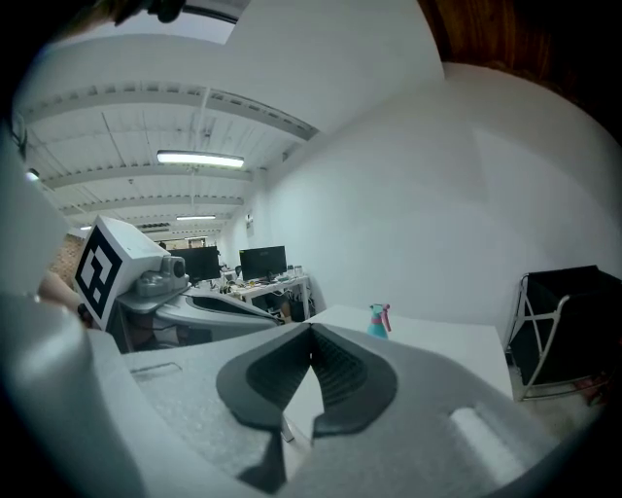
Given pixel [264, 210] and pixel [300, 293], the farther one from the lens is pixel [264, 210].
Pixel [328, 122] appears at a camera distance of 1.3 meters.
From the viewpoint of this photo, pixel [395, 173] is 1.1 meters away.
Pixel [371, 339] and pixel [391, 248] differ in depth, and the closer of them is pixel [371, 339].
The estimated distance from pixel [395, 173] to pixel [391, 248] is 0.6 meters.
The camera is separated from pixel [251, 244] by 3.0 meters.
